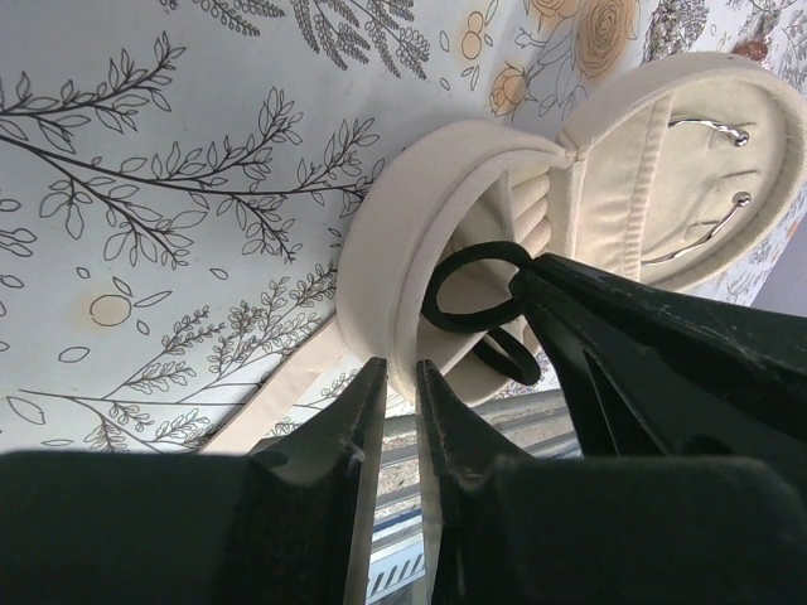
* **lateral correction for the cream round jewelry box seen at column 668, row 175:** Right.
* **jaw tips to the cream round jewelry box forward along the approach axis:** 7.4 centimeters.
